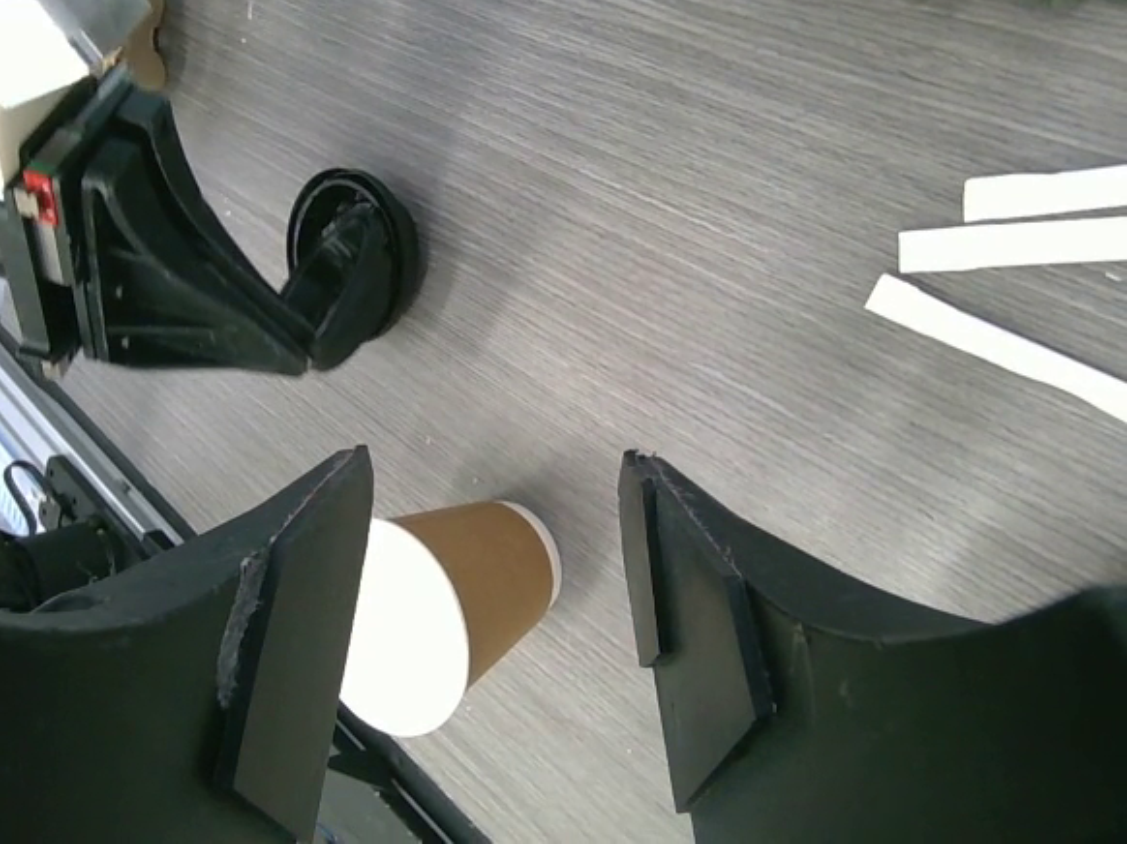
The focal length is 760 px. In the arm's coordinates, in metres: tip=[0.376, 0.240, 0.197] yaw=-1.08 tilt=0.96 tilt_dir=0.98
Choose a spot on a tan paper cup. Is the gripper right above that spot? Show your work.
Tan paper cup: at (457, 581)
Spot straight below the gripper: (759, 401)
Gap right in the image ≈ -0.086 m
Gap up in the image ≈ -0.065 m
Image right, in the arm's axes = (cos(yaw), sin(yaw)) = (cos(-1.08), sin(-1.08)) = (0.471, -0.882)
Image up, in the arm's axes = (-sin(yaw), cos(yaw)) = (0.882, 0.471)
Move = gap right * image right + gap up * image up = -0.086 * (0.471, -0.882) + (-0.065) * (0.882, 0.471) = (-0.098, 0.045) m
Goal = tip + move = (0.376, 0.240) + (-0.098, 0.045) = (0.278, 0.285) m
Length of the move = sqrt((-0.098)^2 + 0.045^2) = 0.108 m
Lined up (within 0.02 m)? 0.108 >= 0.02, so no
